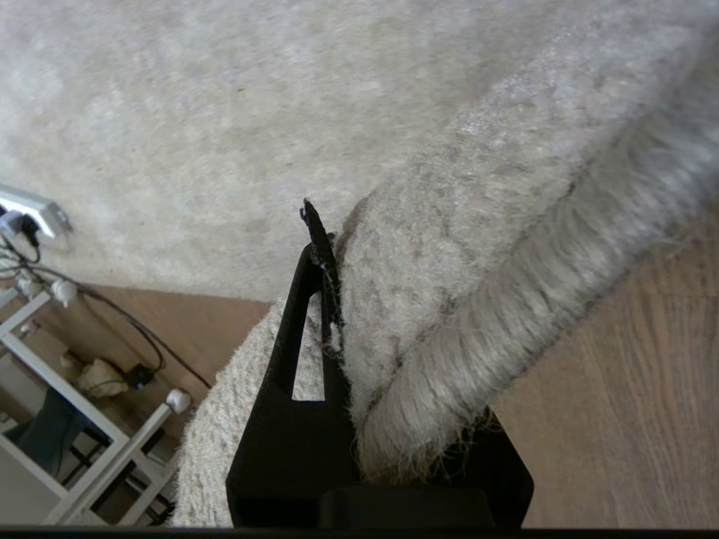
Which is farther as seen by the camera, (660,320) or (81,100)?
(81,100)

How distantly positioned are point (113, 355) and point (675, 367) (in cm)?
119.3

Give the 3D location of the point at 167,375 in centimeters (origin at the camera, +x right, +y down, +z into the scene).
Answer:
(-41.6, 23.1, 103.2)

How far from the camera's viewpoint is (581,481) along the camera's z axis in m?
0.510

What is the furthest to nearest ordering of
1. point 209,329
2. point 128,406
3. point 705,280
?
1. point 128,406
2. point 209,329
3. point 705,280

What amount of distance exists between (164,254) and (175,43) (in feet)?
1.063

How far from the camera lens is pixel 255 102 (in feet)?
1.238

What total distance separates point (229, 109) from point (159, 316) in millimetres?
529

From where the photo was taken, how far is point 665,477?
1.467 feet

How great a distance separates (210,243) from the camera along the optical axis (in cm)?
55.4

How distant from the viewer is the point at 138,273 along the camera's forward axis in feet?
2.370

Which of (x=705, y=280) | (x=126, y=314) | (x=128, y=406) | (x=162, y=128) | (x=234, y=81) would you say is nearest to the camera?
(x=705, y=280)

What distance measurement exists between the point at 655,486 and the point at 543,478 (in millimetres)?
109

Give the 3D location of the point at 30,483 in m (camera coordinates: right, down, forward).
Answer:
(-0.780, 0.510, 1.085)

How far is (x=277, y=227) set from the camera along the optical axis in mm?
473

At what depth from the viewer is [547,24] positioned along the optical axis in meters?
0.248

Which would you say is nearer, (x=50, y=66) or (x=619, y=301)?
(x=619, y=301)

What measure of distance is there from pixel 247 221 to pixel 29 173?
0.427 m

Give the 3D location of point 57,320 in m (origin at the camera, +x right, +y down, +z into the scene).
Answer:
(-0.825, 0.138, 1.271)

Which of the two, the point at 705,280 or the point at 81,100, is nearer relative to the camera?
the point at 705,280

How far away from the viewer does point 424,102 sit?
1.021ft

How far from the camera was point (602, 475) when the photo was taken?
0.485m

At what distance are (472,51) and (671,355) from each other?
24.7 centimetres
